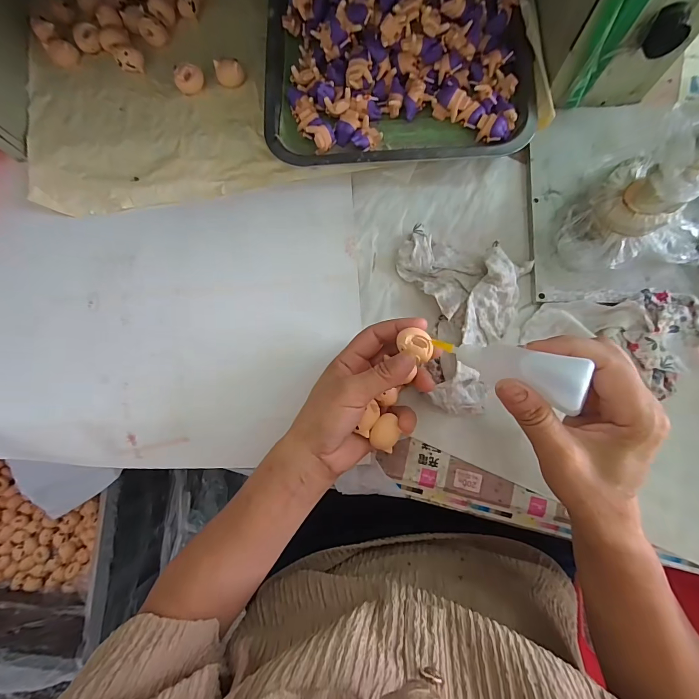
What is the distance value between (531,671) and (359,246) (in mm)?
349

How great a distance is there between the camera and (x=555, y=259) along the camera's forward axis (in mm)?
333

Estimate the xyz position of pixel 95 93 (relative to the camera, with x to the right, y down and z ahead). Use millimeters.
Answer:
(-278, -280, 386)

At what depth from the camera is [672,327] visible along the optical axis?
0.31m

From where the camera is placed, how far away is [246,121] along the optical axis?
372mm

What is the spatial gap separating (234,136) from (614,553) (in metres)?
0.48

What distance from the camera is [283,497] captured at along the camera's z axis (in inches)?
10.91

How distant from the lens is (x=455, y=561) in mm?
348

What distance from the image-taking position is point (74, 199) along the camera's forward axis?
371mm

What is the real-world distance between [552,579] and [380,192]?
44.1 cm

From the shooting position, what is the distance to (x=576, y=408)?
0.20m

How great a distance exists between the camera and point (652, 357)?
0.987 feet

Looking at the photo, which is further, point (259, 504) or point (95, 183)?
point (95, 183)

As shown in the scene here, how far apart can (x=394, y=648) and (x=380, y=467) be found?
12.7 centimetres

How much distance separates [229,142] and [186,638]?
1.458ft

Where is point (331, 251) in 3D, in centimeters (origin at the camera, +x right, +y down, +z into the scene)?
(-1.9, -9.9, 35.8)

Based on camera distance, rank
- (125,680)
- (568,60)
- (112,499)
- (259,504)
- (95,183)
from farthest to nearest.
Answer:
(112,499) → (95,183) → (568,60) → (259,504) → (125,680)

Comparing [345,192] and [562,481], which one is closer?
[562,481]

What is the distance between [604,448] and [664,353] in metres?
0.16

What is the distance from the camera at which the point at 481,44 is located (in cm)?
35.2

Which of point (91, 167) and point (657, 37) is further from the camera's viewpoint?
point (91, 167)

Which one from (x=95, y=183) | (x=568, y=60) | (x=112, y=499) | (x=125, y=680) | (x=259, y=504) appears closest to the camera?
(x=125, y=680)

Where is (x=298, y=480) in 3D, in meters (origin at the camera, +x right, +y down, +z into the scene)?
(-0.040, 0.102, 0.275)
